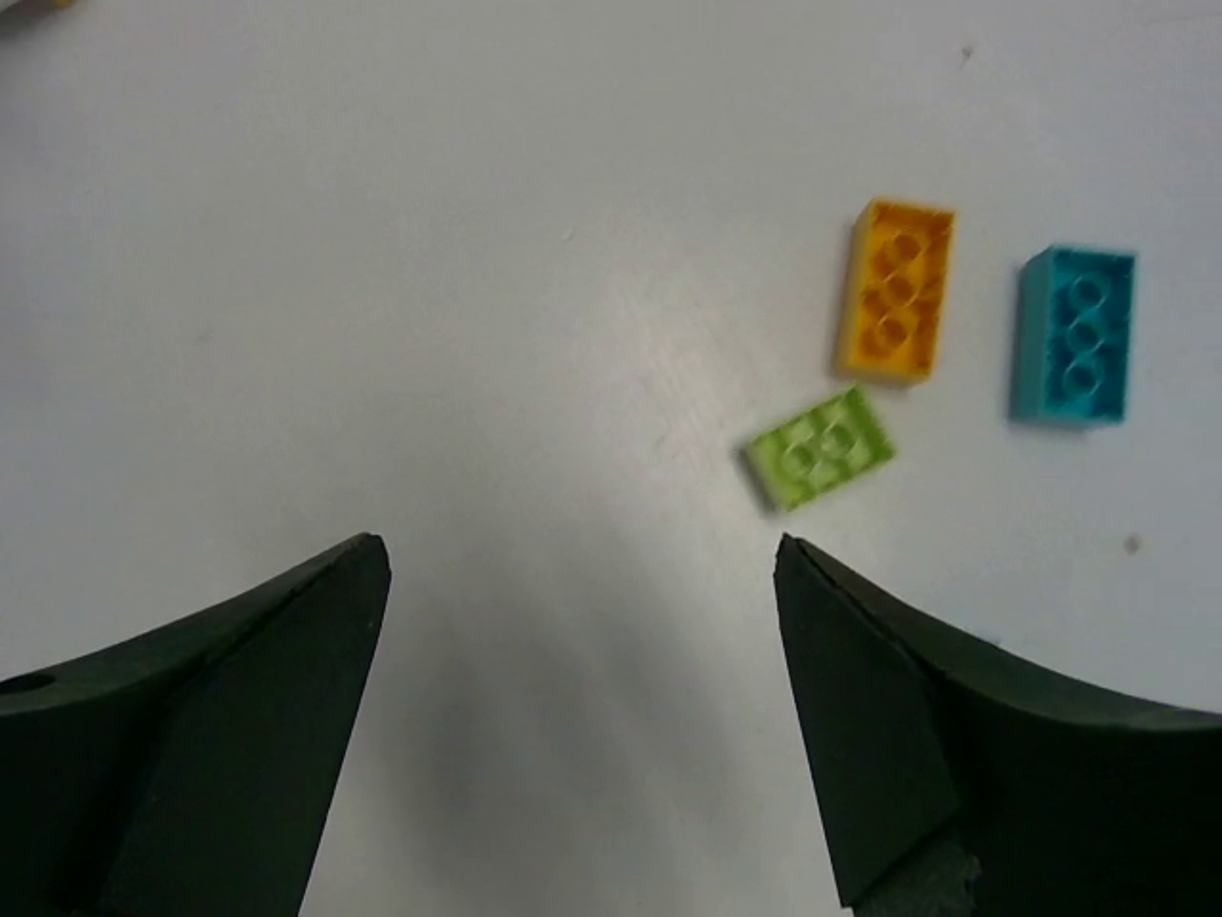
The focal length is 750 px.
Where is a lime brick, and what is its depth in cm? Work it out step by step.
Location: (820, 447)
Endpoints: (759, 480), (876, 420)
Size in the image = √((876 − 759)² + (480 − 420)²) = 131 px
Actual size ≈ 4.8 cm
Depth = focal length × actual size / size in the image = 750 × 4.8 / 131 = 27.5 cm
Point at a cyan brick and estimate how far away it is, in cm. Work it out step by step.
Location: (1075, 333)
Endpoints: (1067, 424), (1079, 249)
Size in the image = √((1079 − 1067)² + (424 − 249)²) = 175 px
Actual size ≈ 6.5 cm
Depth = focal length × actual size / size in the image = 750 × 6.5 / 175 = 27.9 cm
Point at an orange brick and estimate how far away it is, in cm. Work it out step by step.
Location: (896, 289)
Endpoints: (881, 381), (909, 206)
Size in the image = √((909 − 881)² + (381 − 206)²) = 177 px
Actual size ≈ 6.5 cm
Depth = focal length × actual size / size in the image = 750 × 6.5 / 177 = 27.5 cm
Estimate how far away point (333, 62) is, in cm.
30.4
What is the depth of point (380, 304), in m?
0.298
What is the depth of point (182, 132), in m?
0.304
